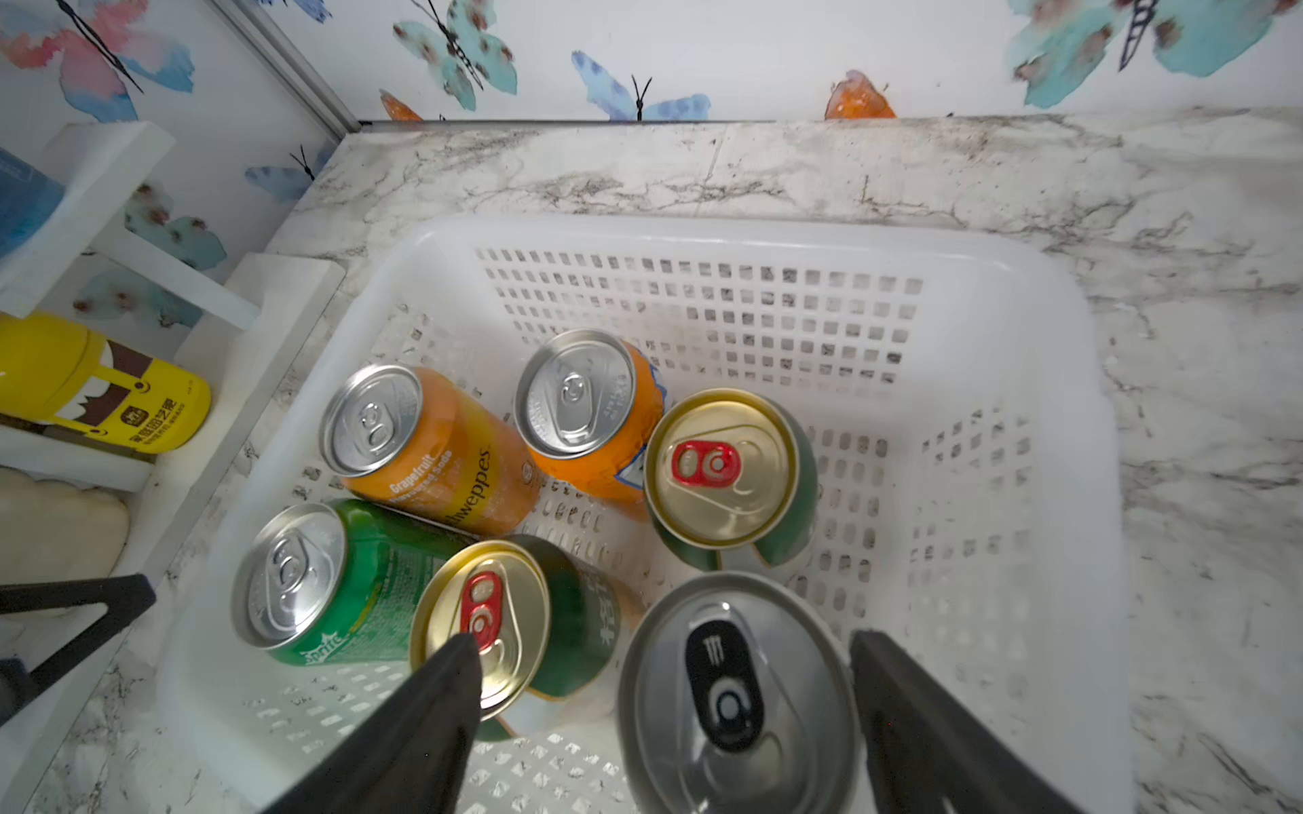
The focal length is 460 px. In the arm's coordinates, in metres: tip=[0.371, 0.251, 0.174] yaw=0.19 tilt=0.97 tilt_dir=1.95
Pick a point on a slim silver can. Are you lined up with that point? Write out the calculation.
Slim silver can: at (735, 690)
Where the gripper would land if it went straight down: (670, 664)
Error right in the image ≈ 0.014 m
Error up in the image ≈ -0.005 m
Image right, in the arm's axes = (cos(yaw), sin(yaw)) = (cos(0.19), sin(0.19)) = (0.982, 0.189)
Image up, in the arm's axes = (-sin(yaw), cos(yaw)) = (-0.189, 0.982)
Move = error right × image right + error up × image up = 0.014 × (0.982, 0.189) + (-0.005) × (-0.189, 0.982) = (0.015, -0.002) m
New position = tip + move = (0.371, 0.251) + (0.015, -0.002) = (0.386, 0.249) m
Distance to move = √(0.015² + (-0.002)²) = 0.015 m
Lined up (within 0.02 m)? 0.015 < 0.02, so yes
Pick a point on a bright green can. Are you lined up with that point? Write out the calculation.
Bright green can: at (316, 583)
Where the gripper would land if it went straight down: (670, 664)
Error right in the image ≈ -0.153 m
Error up in the image ≈ 0.024 m
Image right, in the arm's axes = (cos(yaw), sin(yaw)) = (cos(0.19), sin(0.19)) = (0.982, 0.189)
Image up, in the arm's axes = (-sin(yaw), cos(yaw)) = (-0.189, 0.982)
Move = error right × image right + error up × image up = -0.153 × (0.982, 0.189) + 0.024 × (-0.189, 0.982) = (-0.155, -0.005) m
New position = tip + move = (0.371, 0.251) + (-0.155, -0.005) = (0.216, 0.246) m
Distance to move = √((-0.155)² + (-0.005)²) = 0.155 m
Lined up (within 0.02 m)? 0.155 ≥ 0.02, so no
